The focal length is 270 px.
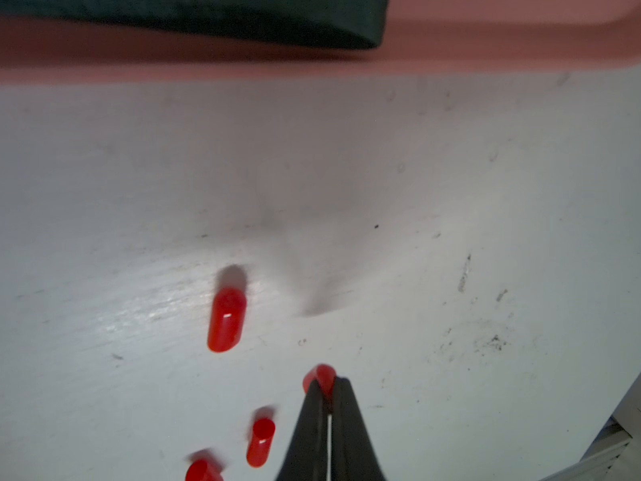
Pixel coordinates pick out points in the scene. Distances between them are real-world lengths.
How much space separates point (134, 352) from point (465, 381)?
18.7 centimetres

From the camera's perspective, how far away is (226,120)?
0.250 ft

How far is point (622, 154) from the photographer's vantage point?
120mm

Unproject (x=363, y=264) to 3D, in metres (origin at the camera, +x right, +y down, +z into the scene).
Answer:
(0.018, 0.009, 0.111)

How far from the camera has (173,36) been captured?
64 millimetres

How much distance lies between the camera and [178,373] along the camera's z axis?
0.373 feet

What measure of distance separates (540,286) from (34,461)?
0.255 metres

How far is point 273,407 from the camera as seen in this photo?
139mm

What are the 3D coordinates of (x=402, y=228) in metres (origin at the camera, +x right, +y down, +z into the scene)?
(0.033, -0.005, 0.108)

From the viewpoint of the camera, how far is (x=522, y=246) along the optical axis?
13.1 cm

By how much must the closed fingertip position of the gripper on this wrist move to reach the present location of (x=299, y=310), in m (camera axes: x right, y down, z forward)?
(-0.011, -0.023, 0.019)

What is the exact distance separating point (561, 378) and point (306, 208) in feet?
0.844

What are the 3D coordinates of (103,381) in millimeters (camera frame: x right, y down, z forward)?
(-84, 51, 106)

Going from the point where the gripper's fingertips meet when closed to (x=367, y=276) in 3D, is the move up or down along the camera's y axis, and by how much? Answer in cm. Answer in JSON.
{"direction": "up", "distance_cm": 3.6}

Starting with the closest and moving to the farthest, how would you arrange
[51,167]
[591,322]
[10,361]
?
1. [51,167]
2. [10,361]
3. [591,322]

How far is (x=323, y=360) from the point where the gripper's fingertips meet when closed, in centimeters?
3.7

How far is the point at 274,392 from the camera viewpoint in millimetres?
134

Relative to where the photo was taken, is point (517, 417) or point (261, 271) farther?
point (517, 417)

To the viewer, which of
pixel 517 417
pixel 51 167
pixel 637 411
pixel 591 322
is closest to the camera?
pixel 51 167

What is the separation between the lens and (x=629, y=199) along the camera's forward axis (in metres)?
0.136

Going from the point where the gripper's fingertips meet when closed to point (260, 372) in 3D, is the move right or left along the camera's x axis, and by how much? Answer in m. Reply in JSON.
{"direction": "left", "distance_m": 0.030}

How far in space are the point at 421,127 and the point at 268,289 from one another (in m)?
0.078

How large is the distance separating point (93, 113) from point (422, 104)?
9.3 cm

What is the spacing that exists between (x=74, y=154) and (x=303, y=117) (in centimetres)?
6.2

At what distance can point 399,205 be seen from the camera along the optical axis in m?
0.103

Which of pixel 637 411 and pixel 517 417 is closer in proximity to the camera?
pixel 517 417
